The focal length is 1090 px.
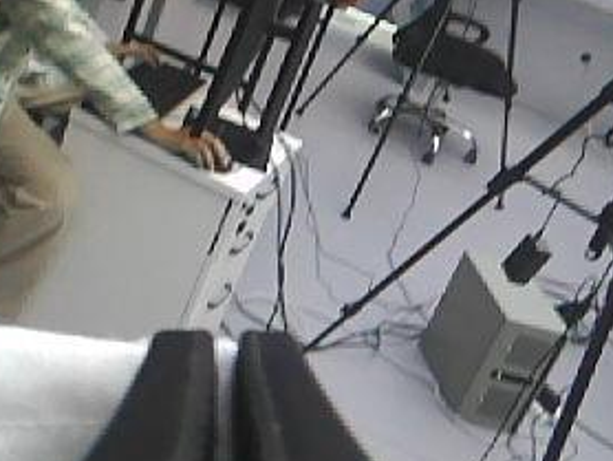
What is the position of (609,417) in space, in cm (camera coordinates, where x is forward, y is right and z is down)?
(307.7, 80.2, 49.2)

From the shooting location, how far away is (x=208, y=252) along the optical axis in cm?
210.1

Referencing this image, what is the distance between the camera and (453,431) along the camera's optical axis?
105.85 inches

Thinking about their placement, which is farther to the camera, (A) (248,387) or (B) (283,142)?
(B) (283,142)

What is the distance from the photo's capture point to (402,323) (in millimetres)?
3044

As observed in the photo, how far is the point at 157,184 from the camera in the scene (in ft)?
6.775

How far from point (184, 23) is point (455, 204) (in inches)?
50.58

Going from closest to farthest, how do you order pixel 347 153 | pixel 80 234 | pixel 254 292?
pixel 80 234 < pixel 254 292 < pixel 347 153

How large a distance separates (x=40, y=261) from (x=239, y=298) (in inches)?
31.14

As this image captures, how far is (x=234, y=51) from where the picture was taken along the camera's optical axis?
6.995 feet

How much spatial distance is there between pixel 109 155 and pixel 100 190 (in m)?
0.077

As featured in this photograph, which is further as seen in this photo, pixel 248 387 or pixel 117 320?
pixel 117 320

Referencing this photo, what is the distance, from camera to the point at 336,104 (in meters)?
4.284

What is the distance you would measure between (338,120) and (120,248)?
2129mm

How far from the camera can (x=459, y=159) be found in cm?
427.8

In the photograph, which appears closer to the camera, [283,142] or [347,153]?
[283,142]

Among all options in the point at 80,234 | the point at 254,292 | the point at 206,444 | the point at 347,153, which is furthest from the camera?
the point at 347,153

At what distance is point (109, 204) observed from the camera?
2098 mm

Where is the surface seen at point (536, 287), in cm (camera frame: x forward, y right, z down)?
(287.8, 58.3, 14.1)

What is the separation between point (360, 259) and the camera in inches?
127.60

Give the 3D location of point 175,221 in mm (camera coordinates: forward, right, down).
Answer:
(2088, -252, -16)

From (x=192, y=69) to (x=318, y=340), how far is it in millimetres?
770

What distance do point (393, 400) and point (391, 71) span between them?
2.303 meters
